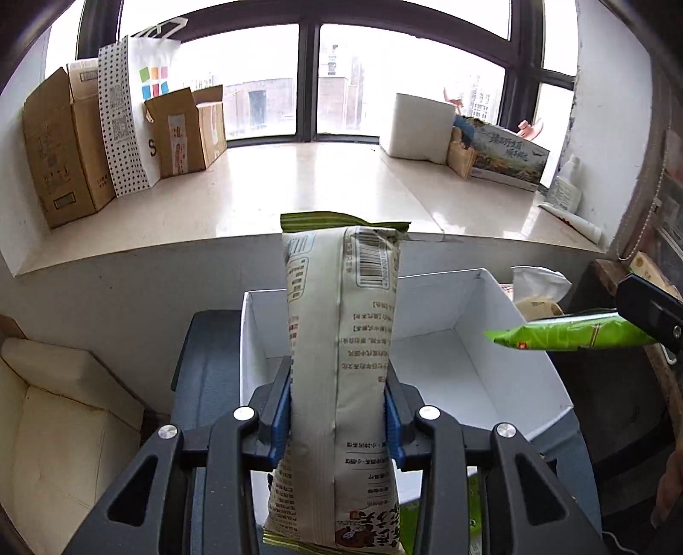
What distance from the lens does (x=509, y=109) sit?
603 millimetres

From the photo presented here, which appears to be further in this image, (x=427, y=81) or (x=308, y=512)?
(x=427, y=81)

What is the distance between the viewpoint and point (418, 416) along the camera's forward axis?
7.6 centimetres

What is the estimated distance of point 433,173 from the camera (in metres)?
0.53

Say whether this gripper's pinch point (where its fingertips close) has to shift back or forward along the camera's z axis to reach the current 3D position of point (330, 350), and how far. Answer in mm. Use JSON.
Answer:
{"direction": "back", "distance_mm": 34}

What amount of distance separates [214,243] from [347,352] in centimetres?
27.2

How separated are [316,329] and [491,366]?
29.3 centimetres

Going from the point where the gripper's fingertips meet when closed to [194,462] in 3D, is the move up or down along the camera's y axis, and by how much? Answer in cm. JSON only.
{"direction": "down", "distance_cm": 1.8}

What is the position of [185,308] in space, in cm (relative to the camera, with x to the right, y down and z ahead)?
(-24.0, 2.1, 36.7)

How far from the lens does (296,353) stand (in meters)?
0.10

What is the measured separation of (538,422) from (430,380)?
0.15 m

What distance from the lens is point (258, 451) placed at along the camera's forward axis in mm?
66

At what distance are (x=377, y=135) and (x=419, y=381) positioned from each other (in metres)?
0.75

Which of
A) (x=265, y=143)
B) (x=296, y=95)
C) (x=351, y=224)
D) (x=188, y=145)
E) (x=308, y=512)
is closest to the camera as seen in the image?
(x=308, y=512)

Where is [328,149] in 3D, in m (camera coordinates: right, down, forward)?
(-0.023, -0.392, 0.624)

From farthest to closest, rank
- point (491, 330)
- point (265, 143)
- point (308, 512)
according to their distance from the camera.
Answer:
point (265, 143), point (491, 330), point (308, 512)

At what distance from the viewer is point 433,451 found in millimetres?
61

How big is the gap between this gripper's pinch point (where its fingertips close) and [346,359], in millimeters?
37

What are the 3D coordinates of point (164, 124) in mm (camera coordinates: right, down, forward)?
(-387, -385, 396)

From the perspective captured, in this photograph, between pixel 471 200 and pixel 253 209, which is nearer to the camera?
pixel 253 209

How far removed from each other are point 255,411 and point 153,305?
386 mm

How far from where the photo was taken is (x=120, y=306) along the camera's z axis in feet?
1.12

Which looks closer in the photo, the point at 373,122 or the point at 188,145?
the point at 188,145

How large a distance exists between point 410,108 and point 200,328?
0.65 meters

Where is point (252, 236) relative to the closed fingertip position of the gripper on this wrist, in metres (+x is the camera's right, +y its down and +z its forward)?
(-0.102, -0.107, 0.173)

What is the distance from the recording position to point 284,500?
8.1 centimetres

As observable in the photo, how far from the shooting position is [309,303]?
0.11 m
